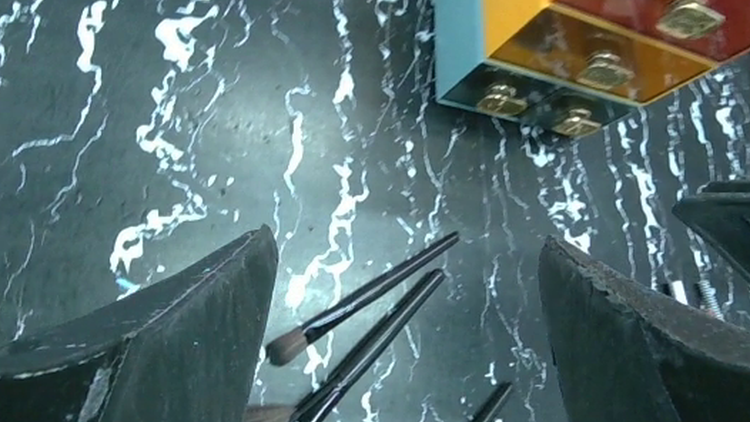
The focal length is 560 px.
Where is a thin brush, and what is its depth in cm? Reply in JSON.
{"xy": [288, 344], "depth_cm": 34.9}
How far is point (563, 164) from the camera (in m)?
0.52
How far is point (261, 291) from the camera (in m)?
0.14
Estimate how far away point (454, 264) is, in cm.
43.1
